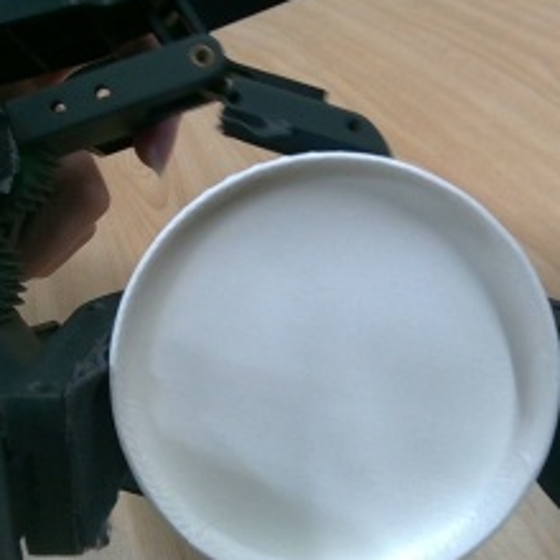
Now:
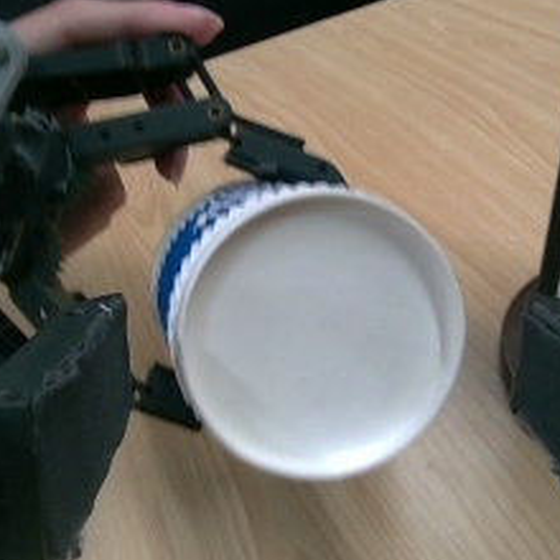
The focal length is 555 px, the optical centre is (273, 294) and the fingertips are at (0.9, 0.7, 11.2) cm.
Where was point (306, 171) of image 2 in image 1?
[332, 132]
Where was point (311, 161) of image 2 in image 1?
[337, 116]
